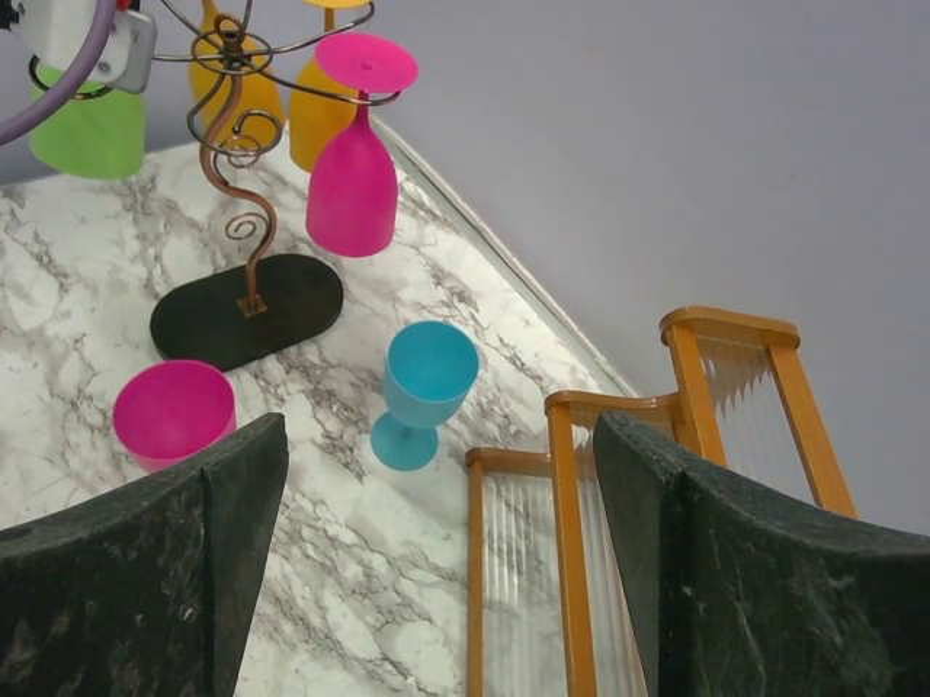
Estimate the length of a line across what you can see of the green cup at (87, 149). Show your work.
Actual size ≈ 6.4 cm
Edge pixels: (87, 100), (87, 177)
Size in pixels = 177 - 100 = 77 px
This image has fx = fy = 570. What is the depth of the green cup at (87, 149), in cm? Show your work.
Distance = focal length · actual size / size in pixels = 570 · 6.4 / 77 = 47.4 cm
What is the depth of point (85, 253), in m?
0.66
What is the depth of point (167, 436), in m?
0.47
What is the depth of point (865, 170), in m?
0.46
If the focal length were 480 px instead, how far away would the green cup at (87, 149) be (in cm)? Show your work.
Distance = focal length · actual size / size in pixels = 480 · 6.4 / 77 = 39.9 cm
